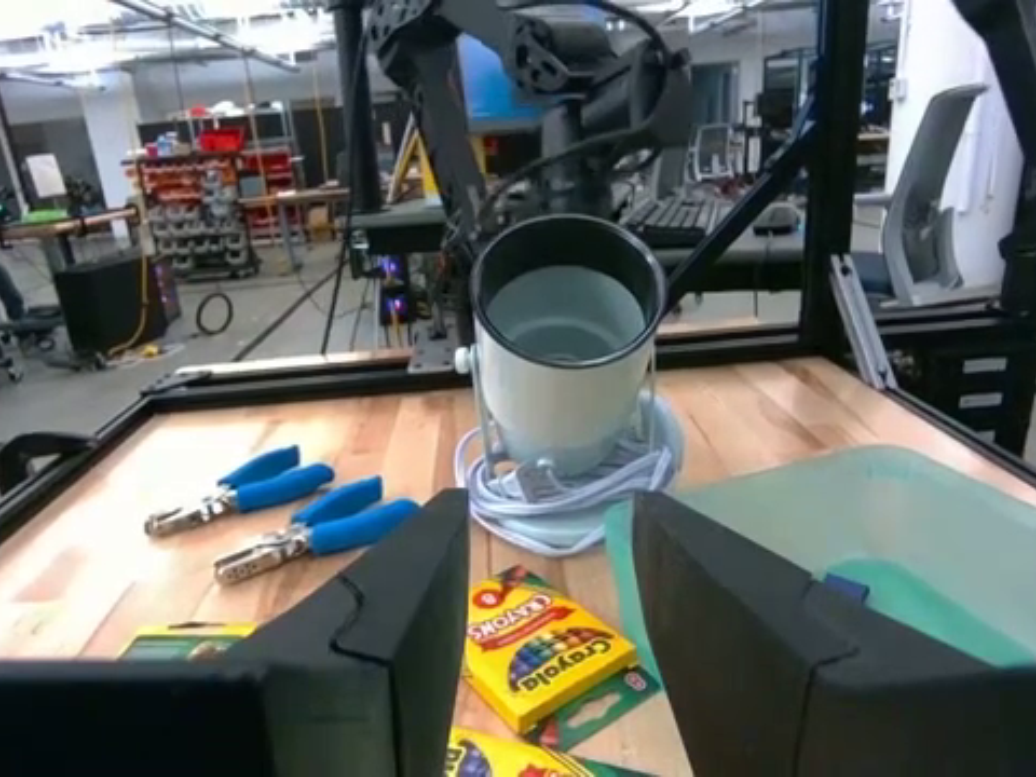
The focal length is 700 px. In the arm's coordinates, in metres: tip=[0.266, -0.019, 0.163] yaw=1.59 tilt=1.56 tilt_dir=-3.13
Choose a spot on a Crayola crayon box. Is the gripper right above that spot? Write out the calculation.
Crayola crayon box: pixel (540, 650)
Going straight down, the gripper lands: below the picture
Gap right in the picture ≈ 0.001 m
Gap up in the picture ≈ 0.174 m
Picture right, in the arm's axes = (cos(yaw), sin(yaw)) = (cos(1.59), sin(1.59)) = (-0.019, 1.000)
Picture up, in the arm's axes = (-sin(yaw), cos(yaw)) = (-1.000, -0.019)
Move = gap right × picture right + gap up × picture up = 0.001 × (-0.019, 1.000) + 0.174 × (-1.000, -0.019) = (-0.174, -0.002) m
New position = tip + move = (0.266, -0.019) + (-0.174, -0.002) = (0.092, -0.021) m
Length of the move = √((-0.174)² + (-0.002)²) = 0.174 m
Lined up (within 0.02 m)? 0.174 ≥ 0.02, so no
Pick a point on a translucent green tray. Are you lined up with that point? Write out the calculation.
Translucent green tray: pixel (1034, 594)
Going straight down, the gripper lands: below the picture
Gap right in the picture ≈ 0.231 m
Gap up in the picture ≈ 0.173 m
Picture right, in the arm's axes = (cos(yaw), sin(yaw)) = (cos(1.59), sin(1.59)) = (-0.019, 1.000)
Picture up, in the arm's axes = (-sin(yaw), cos(yaw)) = (-1.000, -0.019)
Move = gap right × picture right + gap up × picture up = 0.231 × (-0.019, 1.000) + 0.173 × (-1.000, -0.019) = (-0.177, 0.228) m
New position = tip + move = (0.266, -0.019) + (-0.177, 0.228) = (0.089, 0.209) m
Length of the move = √((-0.177)² + 0.228²) = 0.289 m
Lined up (within 0.02 m)? 0.289 ≥ 0.02, so no
